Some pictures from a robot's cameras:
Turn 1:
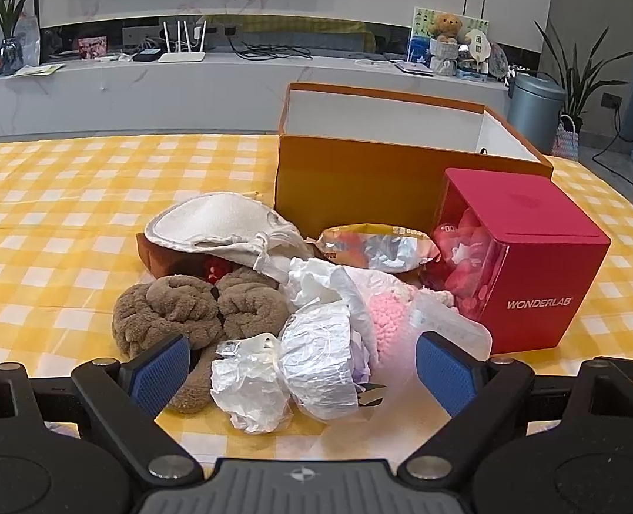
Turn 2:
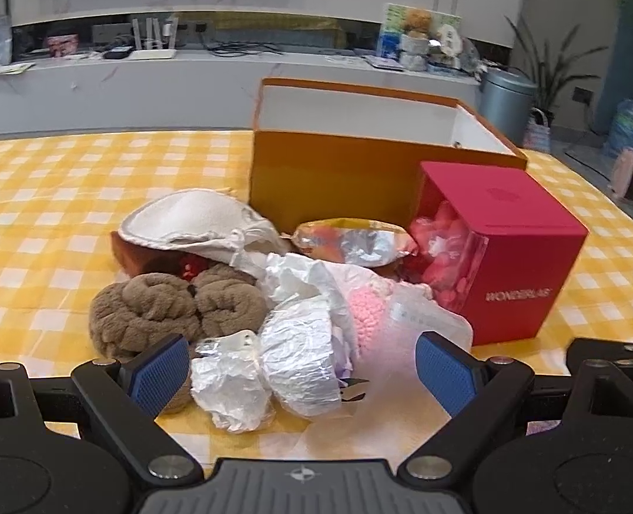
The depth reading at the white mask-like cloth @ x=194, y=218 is 14.6 inches.
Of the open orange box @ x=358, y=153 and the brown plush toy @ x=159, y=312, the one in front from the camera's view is the brown plush toy.
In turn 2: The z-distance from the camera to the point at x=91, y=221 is 17.4 inches.
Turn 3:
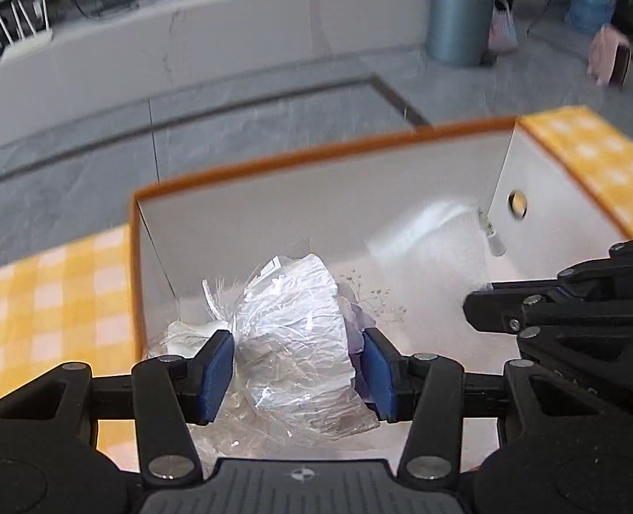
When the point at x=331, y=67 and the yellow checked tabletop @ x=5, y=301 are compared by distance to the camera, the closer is the yellow checked tabletop @ x=5, y=301.
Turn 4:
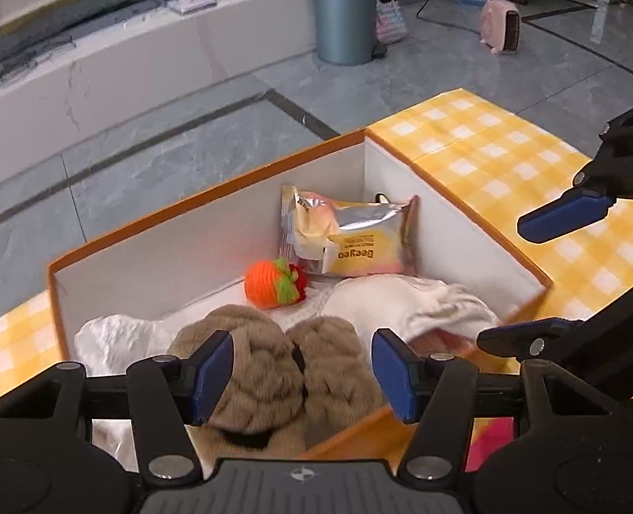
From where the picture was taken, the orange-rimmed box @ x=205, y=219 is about 13.4 inches away.
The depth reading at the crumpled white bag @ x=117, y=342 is 9.3 inches.
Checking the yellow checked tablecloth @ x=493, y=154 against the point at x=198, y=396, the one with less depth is the point at x=198, y=396.
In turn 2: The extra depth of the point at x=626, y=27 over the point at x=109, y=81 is 12.6 inches.
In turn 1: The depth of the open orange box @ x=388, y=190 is 16.8 inches.
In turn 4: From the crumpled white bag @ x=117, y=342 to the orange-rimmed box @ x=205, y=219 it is 5.3 inches.
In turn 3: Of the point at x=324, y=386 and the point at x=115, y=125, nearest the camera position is the point at x=324, y=386.
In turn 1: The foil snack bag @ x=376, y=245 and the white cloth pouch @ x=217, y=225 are 5.7 inches apart.
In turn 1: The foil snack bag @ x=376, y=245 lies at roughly 15.8 inches from the camera.
